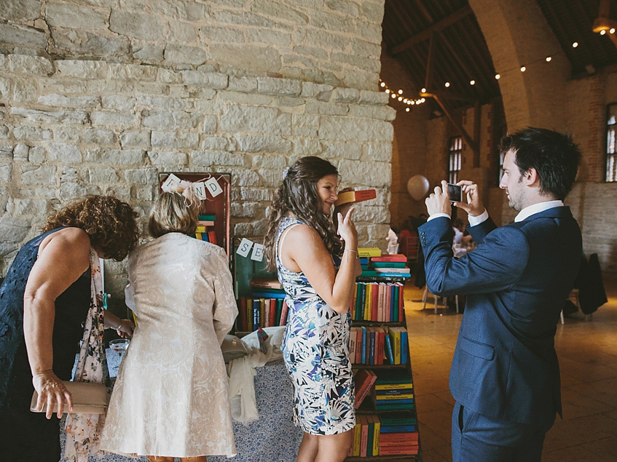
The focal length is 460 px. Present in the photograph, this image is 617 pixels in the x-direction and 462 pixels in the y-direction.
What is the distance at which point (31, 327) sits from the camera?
1551mm

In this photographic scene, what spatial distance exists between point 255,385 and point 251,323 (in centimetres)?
53

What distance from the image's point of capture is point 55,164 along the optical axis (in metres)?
3.03

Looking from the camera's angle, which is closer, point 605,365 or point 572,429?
point 572,429

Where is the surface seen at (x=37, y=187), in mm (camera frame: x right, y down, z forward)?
(-1804, -291, 3009)

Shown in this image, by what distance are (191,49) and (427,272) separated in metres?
2.53

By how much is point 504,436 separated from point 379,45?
312cm

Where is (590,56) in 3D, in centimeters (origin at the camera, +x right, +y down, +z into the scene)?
(645, -400, 1052)

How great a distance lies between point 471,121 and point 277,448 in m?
14.2

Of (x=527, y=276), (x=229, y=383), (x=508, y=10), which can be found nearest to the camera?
(x=527, y=276)

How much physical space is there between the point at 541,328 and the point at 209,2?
119 inches

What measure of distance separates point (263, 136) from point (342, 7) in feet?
4.05

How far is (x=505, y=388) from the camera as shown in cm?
157

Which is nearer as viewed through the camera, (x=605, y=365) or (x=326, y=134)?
(x=326, y=134)

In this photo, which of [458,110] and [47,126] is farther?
[458,110]

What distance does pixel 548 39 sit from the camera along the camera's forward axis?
33.7 feet

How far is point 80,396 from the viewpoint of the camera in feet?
5.64

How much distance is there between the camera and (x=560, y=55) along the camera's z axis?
424 inches

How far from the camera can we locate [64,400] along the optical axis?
1.62 m

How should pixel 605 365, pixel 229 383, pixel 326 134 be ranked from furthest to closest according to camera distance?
pixel 605 365 → pixel 326 134 → pixel 229 383

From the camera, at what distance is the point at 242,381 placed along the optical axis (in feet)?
7.55

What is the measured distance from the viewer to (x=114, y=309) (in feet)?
10.4

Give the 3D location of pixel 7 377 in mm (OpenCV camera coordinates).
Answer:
(-1055, 516, 1583)
